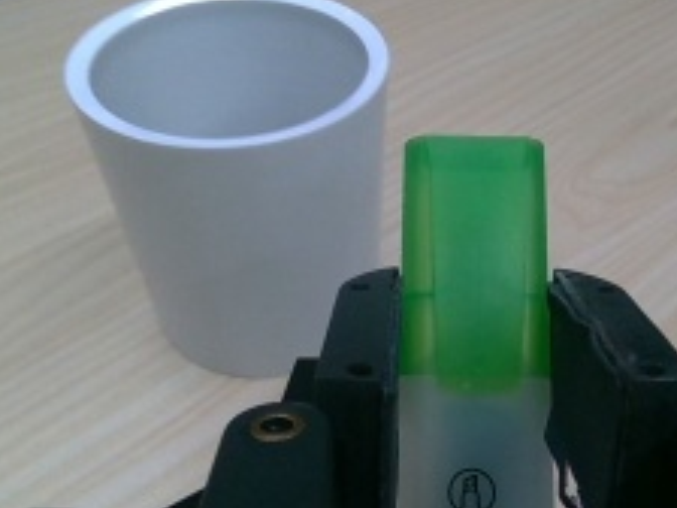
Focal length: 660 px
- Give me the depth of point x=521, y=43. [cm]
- Approximately 39.2 cm.
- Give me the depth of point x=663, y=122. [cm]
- Approximately 33.3 cm.
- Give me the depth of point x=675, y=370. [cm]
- Approximately 7.1 cm.
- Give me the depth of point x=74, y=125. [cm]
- Approximately 33.8 cm.
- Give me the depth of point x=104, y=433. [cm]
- Approximately 21.6 cm.
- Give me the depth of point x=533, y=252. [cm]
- Approximately 9.7 cm.
